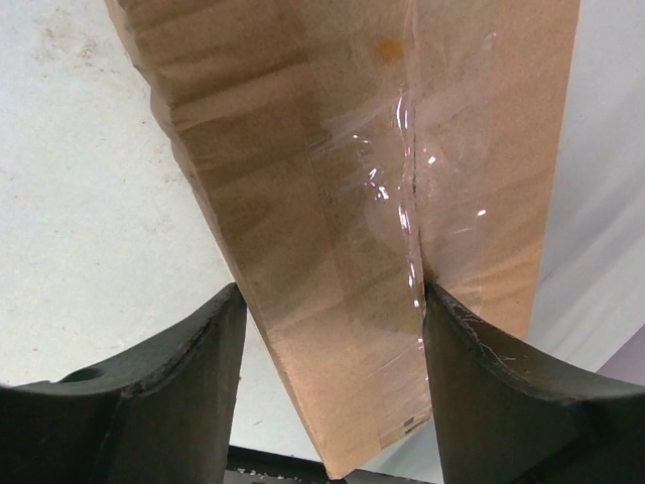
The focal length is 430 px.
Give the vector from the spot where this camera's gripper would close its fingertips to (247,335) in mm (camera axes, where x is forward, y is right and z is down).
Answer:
(123, -51, 40)

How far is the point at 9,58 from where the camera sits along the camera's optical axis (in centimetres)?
15.5

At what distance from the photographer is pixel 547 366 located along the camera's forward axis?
0.077m

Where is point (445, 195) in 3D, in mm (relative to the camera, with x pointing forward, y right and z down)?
(115, 33, -13)

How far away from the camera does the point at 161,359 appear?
0.281ft

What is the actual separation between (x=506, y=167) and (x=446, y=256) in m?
0.030

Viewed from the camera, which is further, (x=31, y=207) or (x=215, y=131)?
(x=31, y=207)

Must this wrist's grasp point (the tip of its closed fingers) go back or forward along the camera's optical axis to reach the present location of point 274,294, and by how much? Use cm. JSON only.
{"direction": "back", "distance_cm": 3.7}

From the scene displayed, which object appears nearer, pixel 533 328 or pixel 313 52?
pixel 313 52

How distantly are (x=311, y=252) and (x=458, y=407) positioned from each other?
2.02 inches

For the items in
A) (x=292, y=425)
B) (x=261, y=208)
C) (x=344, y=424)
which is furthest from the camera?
(x=292, y=425)

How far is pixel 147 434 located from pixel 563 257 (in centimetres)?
41.2

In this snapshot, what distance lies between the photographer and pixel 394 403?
0.490ft

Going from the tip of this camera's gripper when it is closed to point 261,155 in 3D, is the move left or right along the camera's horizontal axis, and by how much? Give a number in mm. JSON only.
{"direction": "left", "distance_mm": 17}

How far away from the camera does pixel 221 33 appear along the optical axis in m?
0.082

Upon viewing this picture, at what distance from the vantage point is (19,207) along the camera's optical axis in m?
0.180

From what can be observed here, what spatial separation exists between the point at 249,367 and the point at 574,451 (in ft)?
0.832

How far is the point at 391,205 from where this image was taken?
0.110 metres

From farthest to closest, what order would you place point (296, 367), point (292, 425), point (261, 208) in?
1. point (292, 425)
2. point (296, 367)
3. point (261, 208)

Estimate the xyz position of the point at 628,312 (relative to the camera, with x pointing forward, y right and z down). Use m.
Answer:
(0.541, 0.397, 0.091)

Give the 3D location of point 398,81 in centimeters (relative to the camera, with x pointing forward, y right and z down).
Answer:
(9.6, 1.7, -3.6)

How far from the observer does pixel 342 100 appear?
0.094 m

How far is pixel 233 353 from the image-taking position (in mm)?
127

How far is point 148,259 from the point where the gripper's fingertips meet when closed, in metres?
0.112

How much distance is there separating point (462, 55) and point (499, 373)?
7.0cm

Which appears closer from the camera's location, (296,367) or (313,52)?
(313,52)

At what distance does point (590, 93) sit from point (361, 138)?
275 mm
